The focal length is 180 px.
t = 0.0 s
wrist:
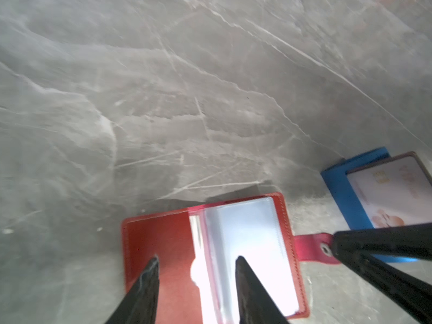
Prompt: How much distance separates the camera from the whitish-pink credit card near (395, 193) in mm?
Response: Its depth is about 191 millimeters.

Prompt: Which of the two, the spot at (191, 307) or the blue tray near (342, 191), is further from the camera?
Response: It would be the blue tray near (342, 191).

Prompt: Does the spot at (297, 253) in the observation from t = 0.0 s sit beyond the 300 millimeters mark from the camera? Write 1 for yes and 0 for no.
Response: 0

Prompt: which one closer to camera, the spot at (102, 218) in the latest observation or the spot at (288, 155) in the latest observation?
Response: The spot at (102, 218) in the latest observation is nearer the lens.

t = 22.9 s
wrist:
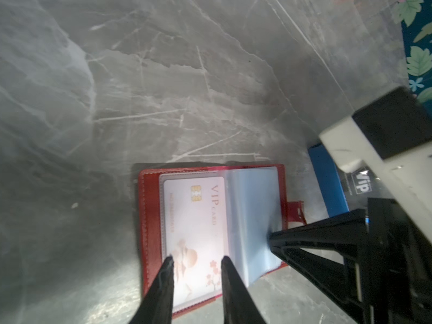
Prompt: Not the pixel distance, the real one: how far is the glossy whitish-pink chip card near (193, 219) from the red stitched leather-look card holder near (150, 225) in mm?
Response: Straight line: 35 millimeters.

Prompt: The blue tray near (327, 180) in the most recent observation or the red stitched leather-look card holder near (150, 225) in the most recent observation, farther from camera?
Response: I think the blue tray.

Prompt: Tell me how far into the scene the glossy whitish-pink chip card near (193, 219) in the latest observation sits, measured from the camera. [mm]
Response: The glossy whitish-pink chip card near (193, 219) in the latest observation sits about 147 millimeters away.

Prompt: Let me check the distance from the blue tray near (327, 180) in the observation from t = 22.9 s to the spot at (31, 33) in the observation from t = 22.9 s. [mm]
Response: Looks like 306 millimeters.

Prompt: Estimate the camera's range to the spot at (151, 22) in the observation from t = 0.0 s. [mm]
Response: I'd say 210 millimeters.

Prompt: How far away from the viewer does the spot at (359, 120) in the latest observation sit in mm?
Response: Roughly 112 millimeters from the viewpoint.

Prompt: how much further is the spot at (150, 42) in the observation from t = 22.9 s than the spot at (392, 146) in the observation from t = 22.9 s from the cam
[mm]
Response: About 38 millimeters.

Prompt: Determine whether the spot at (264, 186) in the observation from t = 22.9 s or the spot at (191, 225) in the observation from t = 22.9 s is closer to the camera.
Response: I'd say the spot at (191, 225) in the observation from t = 22.9 s.

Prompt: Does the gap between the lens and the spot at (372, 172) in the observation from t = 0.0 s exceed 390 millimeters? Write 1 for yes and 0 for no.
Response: 0

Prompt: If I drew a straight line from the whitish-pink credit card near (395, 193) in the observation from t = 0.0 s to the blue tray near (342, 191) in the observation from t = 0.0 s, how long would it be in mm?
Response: Best guess: 42 millimeters.

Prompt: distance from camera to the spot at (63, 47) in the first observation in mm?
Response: That's 176 millimeters.

